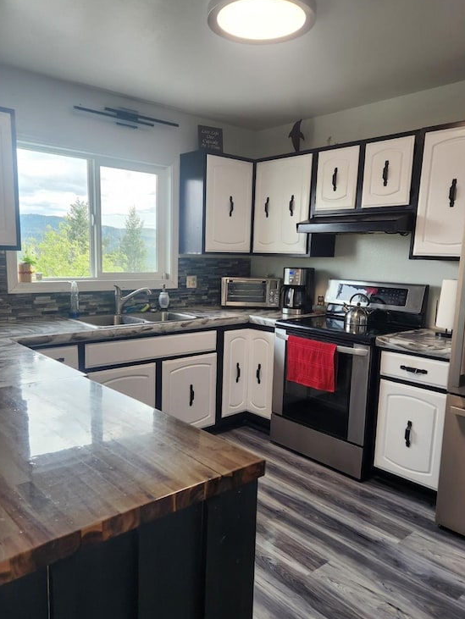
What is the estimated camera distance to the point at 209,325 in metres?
3.14

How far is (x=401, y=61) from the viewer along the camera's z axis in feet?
8.47

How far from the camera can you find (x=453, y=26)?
2183 millimetres

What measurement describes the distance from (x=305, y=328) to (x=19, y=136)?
215 centimetres

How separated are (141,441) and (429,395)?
6.26 feet

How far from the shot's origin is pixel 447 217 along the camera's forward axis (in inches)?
105

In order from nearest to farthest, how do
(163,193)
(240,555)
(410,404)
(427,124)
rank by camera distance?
(240,555) → (410,404) → (427,124) → (163,193)

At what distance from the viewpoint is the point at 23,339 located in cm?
226

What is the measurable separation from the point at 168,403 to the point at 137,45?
2.07m

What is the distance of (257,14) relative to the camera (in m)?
1.98

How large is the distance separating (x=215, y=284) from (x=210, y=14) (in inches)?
87.9

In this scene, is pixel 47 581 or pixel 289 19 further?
pixel 289 19

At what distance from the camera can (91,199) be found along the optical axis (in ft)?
10.6

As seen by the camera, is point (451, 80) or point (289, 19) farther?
point (451, 80)

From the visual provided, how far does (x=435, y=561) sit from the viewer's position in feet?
6.60

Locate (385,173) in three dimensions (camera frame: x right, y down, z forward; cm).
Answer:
(96, -85, 291)

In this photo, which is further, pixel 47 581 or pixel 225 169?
pixel 225 169

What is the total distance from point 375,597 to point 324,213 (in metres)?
2.35

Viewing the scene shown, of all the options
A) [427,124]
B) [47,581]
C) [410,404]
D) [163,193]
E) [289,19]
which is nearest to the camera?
[47,581]

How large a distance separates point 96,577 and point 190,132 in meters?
3.49

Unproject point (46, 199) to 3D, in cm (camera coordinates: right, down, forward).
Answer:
(-124, -73, 304)

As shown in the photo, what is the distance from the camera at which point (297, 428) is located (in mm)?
3042

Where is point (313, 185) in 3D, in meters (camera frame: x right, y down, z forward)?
(0.58, -0.89, 3.33)
